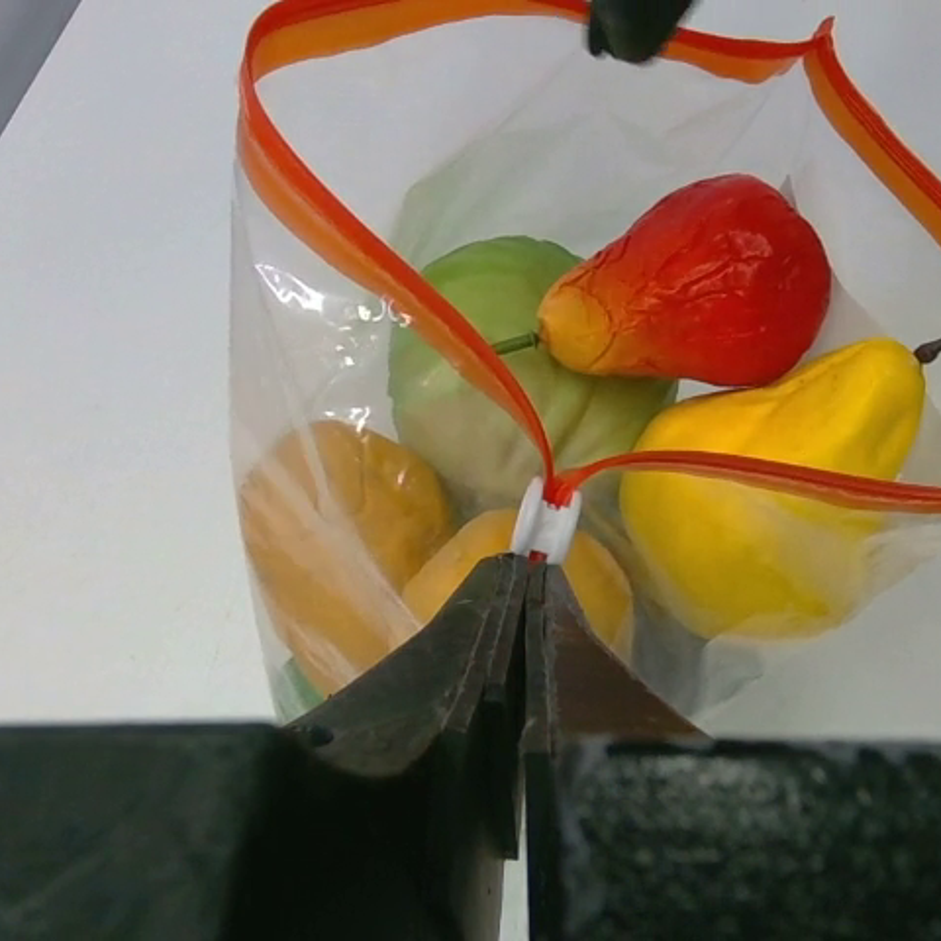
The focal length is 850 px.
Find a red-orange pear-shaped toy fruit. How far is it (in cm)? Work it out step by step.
Location: (696, 302)
Edge pixels: (609, 375), (805, 222)
Size in pixels = √((805 − 609)² + (375 − 222)²) = 249 px
True size ≈ 6.7 cm
Distance from the camera = focal length × true size ÷ size in pixels = 850 × 6.7 ÷ 249 = 22.9 cm
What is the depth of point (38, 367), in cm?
50.1
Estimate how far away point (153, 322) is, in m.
0.499
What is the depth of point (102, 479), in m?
0.453
